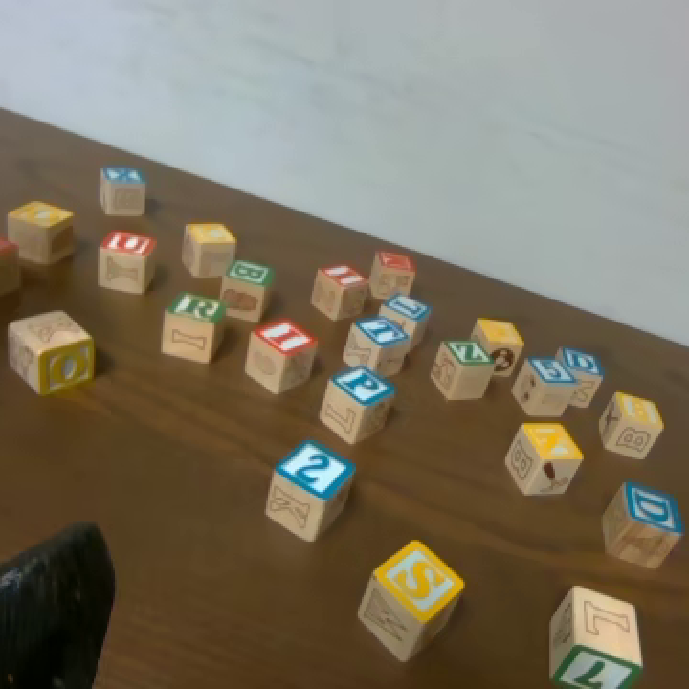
With the butterfly block at (542, 456) as the goal, is the required motion of the cube at (312, 477) to the left or to the right in the image?
1: left 2: right
2
Would the fingertips stop short of being level with the cube at (312, 477) if the gripper moved 4 inches the way it points?
1: Yes 2: No
1
In the direction the gripper is pointing, would moving 14 inches leave the fingertips short of the butterfly block at (542, 456)?
1: Yes 2: No
2
